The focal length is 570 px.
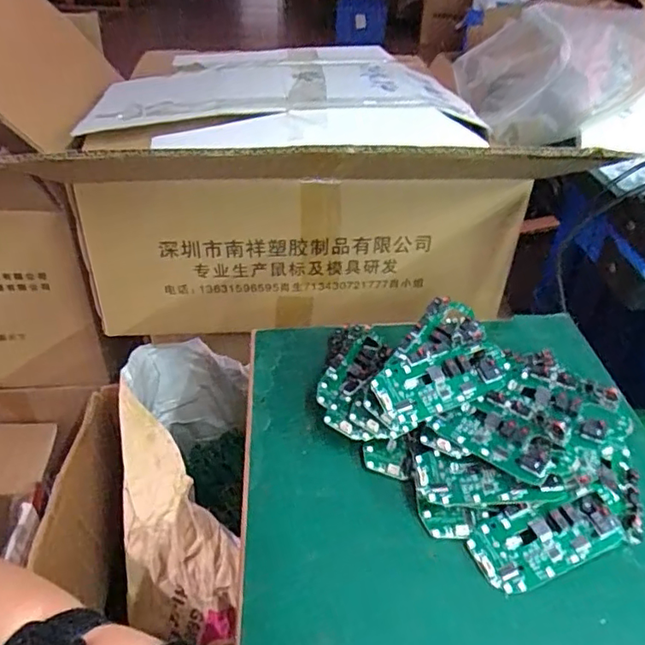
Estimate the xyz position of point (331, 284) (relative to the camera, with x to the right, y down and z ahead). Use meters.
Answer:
(0.011, -0.045, 0.665)

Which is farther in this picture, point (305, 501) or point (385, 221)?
point (385, 221)

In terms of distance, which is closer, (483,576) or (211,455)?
(483,576)

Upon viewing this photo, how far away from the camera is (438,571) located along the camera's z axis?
34.6 cm

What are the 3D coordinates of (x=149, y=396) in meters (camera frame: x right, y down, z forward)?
(-0.234, 0.101, 0.761)

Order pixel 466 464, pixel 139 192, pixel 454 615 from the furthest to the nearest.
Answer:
pixel 139 192 > pixel 466 464 > pixel 454 615

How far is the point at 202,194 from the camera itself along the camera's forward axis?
0.573 m

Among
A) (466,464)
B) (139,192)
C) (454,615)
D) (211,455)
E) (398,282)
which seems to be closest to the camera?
(454,615)

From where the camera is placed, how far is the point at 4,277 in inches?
27.26

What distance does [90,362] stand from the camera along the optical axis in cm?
80.2

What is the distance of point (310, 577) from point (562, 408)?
19.5 cm

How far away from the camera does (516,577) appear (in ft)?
1.107

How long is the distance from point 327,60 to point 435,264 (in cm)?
29.9

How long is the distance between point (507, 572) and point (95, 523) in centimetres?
54.7

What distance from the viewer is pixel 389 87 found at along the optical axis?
0.618 m

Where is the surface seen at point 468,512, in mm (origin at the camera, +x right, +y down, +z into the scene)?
(94, 122, 367)

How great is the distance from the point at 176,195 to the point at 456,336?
12.82 inches

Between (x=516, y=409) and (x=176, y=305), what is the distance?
42.2 cm

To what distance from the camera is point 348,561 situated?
13.75 inches

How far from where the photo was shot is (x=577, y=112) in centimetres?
57.7

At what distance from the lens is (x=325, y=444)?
414 mm

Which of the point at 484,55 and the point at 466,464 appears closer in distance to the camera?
the point at 466,464

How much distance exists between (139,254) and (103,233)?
4.2 centimetres
